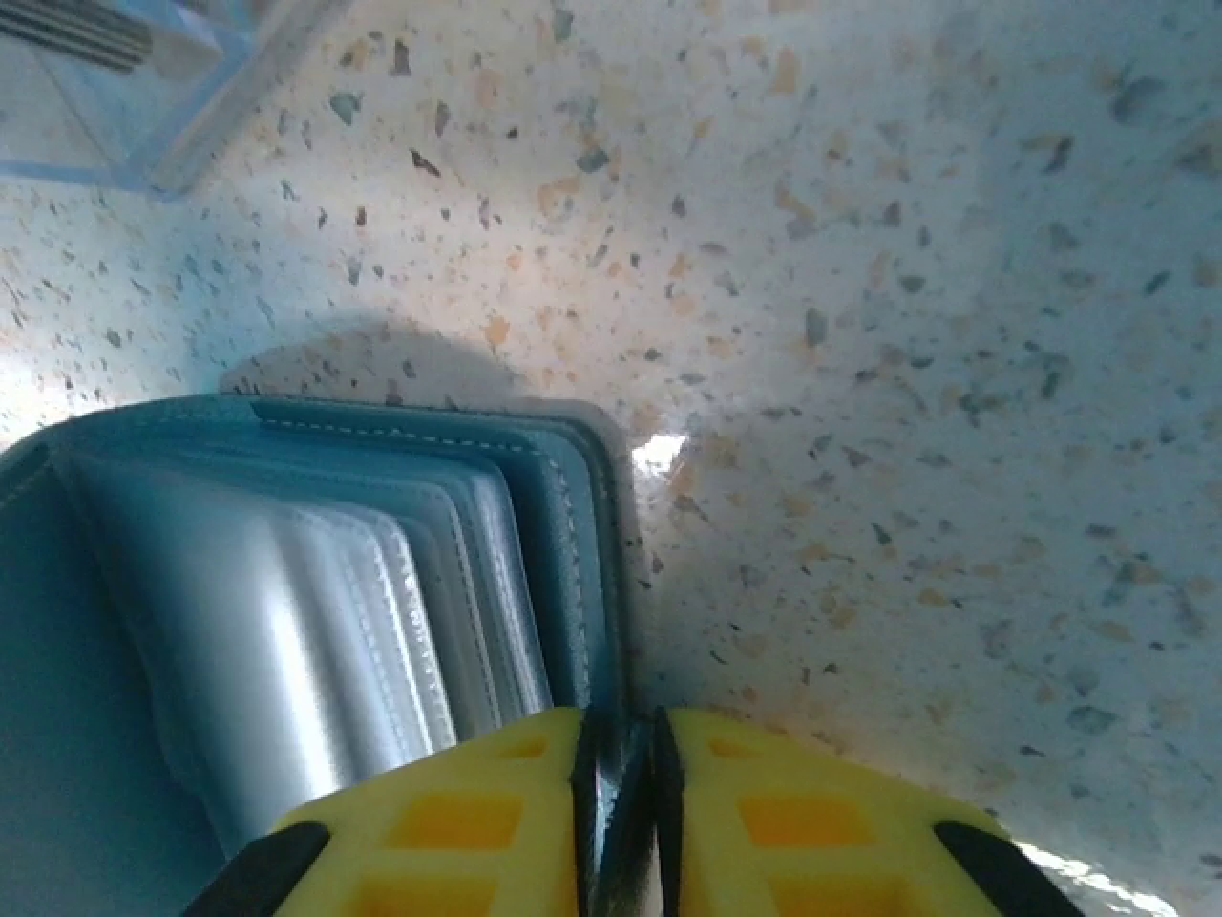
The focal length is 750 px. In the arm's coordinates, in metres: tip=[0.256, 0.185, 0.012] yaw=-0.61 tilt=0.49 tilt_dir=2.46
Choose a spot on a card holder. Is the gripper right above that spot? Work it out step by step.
Card holder: pixel (287, 574)
Going straight down, the gripper lands at: (624, 744)
Error right in the picture ≈ -0.041 m
Error up in the picture ≈ 0.020 m
Picture right, in the arm's axes = (cos(yaw), sin(yaw)) = (cos(-0.61), sin(-0.61)) = (0.820, -0.573)
Picture up, in the arm's axes = (-sin(yaw), cos(yaw)) = (0.573, 0.820)
Move = error right × picture right + error up × picture up = -0.041 × (0.820, -0.573) + 0.020 × (0.573, 0.820) = (-0.022, 0.040) m
New position = tip + move = (0.256, 0.185) + (-0.022, 0.040) = (0.234, 0.225) m
Length of the move = √((-0.022)² + 0.040²) = 0.046 m
Lined up (within 0.02 m)? 0.046 ≥ 0.02, so no
